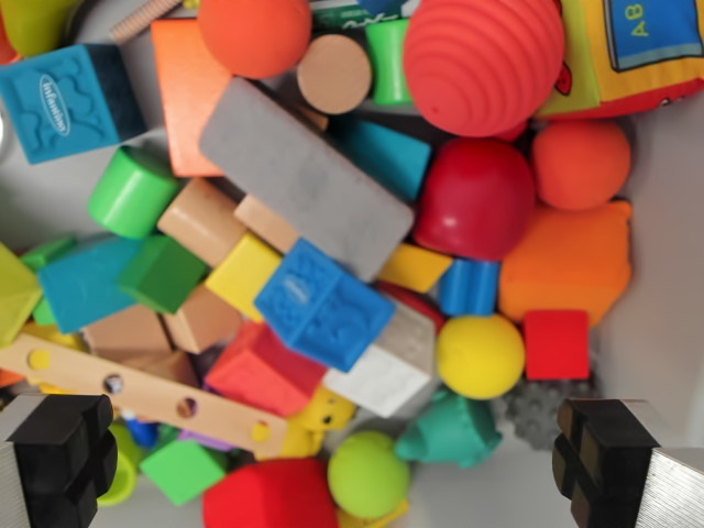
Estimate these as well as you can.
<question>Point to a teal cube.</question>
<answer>(67, 102)</answer>
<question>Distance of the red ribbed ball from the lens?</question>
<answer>Seen from the camera, the red ribbed ball lies at a depth of 25.5 centimeters.</answer>
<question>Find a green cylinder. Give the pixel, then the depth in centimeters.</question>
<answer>(132, 191), 33.9 centimeters</answer>
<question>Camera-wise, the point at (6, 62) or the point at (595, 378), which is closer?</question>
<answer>Looking at the point at (6, 62) and the point at (595, 378), the camera sits closer to the point at (6, 62).</answer>
